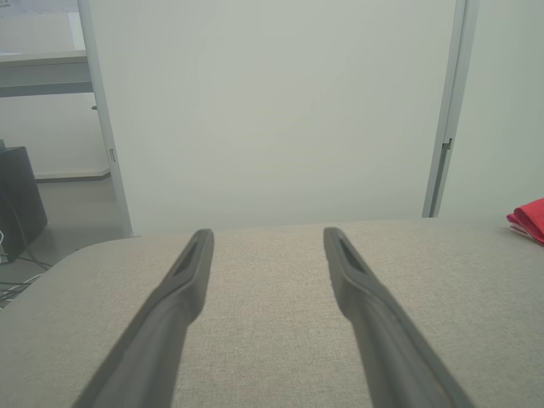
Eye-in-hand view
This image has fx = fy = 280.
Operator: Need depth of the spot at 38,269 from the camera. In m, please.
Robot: 1.17 m
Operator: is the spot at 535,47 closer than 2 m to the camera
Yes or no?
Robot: yes
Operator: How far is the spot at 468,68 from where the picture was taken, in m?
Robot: 0.81 m
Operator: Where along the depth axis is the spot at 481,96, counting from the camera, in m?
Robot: 0.84 m
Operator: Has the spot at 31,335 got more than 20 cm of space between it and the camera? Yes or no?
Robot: yes
